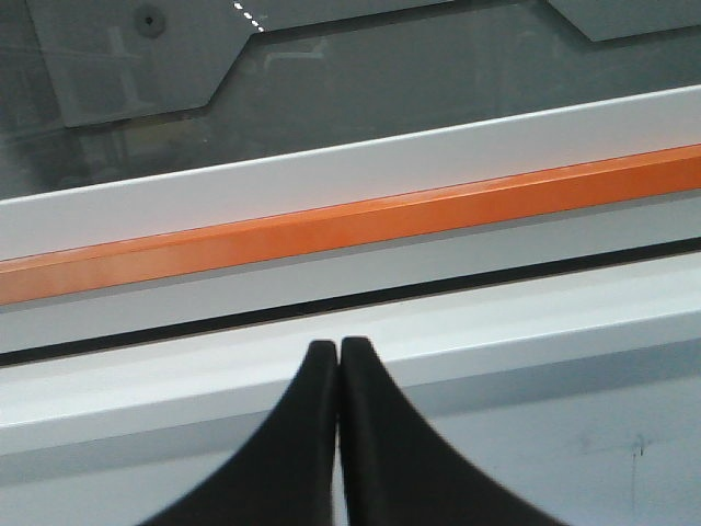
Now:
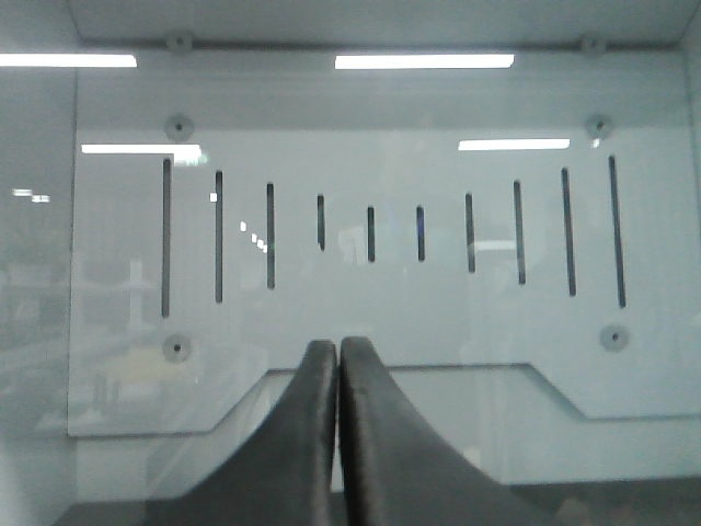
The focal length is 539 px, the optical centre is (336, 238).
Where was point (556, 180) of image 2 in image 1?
out of view
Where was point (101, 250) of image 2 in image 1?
out of view
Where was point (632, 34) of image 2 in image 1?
out of view
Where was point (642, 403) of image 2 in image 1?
[653, 20]
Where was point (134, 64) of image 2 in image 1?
out of view
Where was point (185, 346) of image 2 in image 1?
[158, 19]
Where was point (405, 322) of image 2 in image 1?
out of view
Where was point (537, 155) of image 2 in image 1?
out of view
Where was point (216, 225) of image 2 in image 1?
out of view
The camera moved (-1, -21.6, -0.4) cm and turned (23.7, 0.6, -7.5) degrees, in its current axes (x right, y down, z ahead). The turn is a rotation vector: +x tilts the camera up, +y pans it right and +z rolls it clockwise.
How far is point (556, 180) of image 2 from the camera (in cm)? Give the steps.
In image 1: out of view, so can't triangulate
Depth by eye ≈ 109.7 cm
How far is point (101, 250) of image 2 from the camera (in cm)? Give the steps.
In image 1: out of view, so can't triangulate
Depth by eye ≈ 102.9 cm
